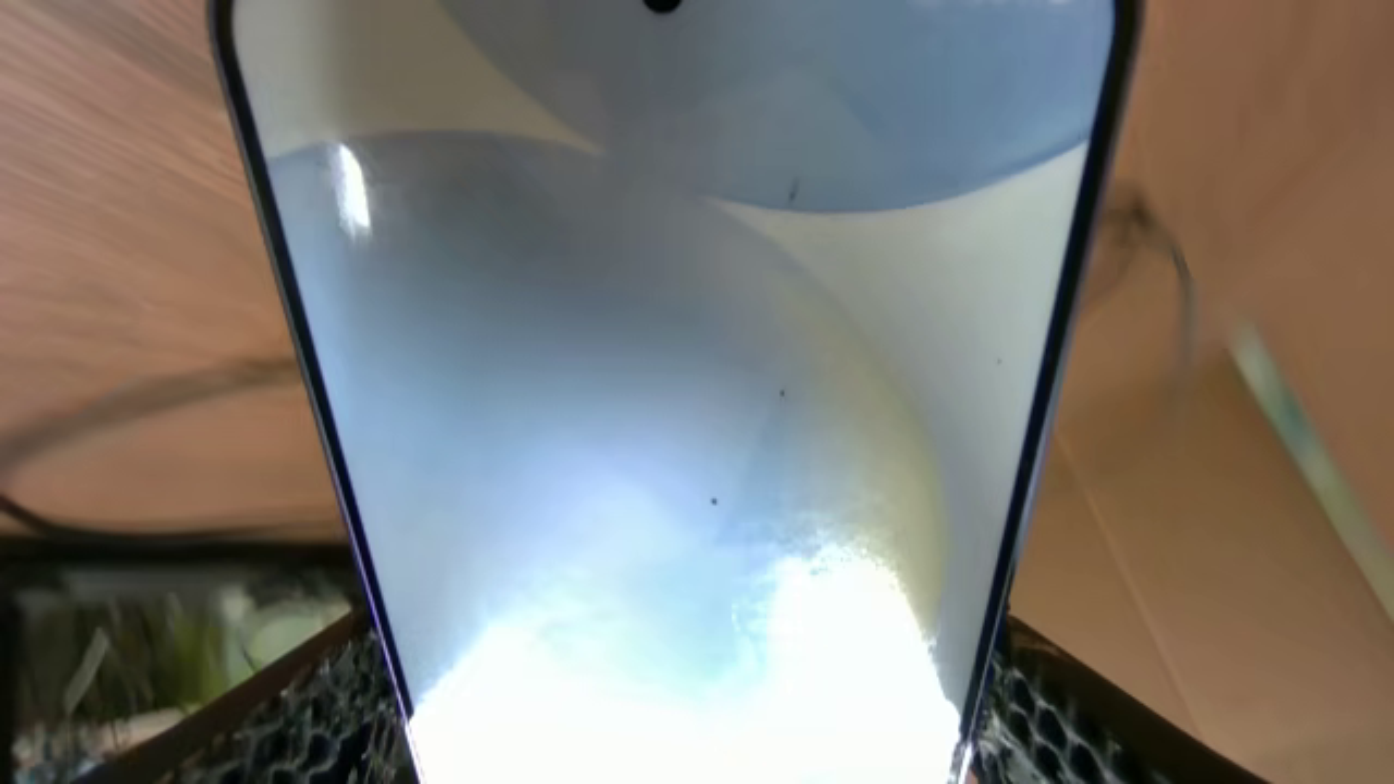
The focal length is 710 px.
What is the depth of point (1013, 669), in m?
0.081
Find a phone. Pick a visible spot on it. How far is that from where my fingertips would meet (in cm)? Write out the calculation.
Where the fingertips would meet: pixel (692, 643), depth ≈ 9.5 cm
Phone: pixel (680, 231), depth ≈ 6.2 cm
Forward = object depth - fingertip depth = 6.2 - 9.5 = -3.3 cm
Right of the fingertips ≈ -0.1 cm
Down from the fingertips ≈ -4.8 cm
Straight-line distance = sqrt(forward^2 + right^2 + down^2) = sqrt((-3.3)^2 + (-0.1)^2 + (-4.8)^2) = 5.8 cm
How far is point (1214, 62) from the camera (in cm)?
25.8
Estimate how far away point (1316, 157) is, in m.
0.368
